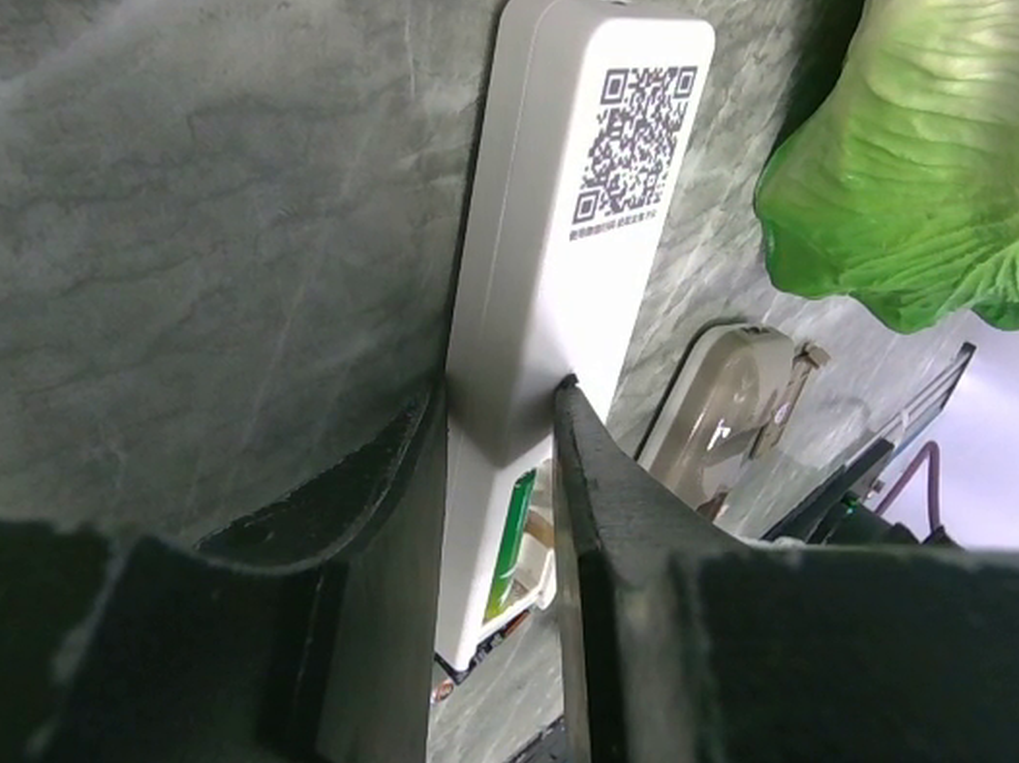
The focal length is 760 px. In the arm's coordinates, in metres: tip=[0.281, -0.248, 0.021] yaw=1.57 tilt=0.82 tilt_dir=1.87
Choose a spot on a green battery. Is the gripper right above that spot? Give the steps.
Green battery: pixel (520, 506)
Spot straight below the gripper: (505, 399)
Offset right in the image ~ -0.004 m
Offset up in the image ~ -0.024 m
Image right, in the arm's axes = (cos(yaw), sin(yaw)) = (cos(1.57), sin(1.57)) = (0.001, 1.000)
Image up, in the arm's axes = (-sin(yaw), cos(yaw)) = (-1.000, 0.001)
Move = offset right * image right + offset up * image up = -0.004 * (0.001, 1.000) + (-0.024) * (-1.000, 0.001) = (0.024, -0.004) m
Goal = tip + move = (0.281, -0.248) + (0.024, -0.004) = (0.305, -0.252) m
Length of the move = sqrt(0.024**2 + (-0.004)**2) = 0.024 m
Lined up (within 0.02 m)? 0.024 >= 0.02, so no
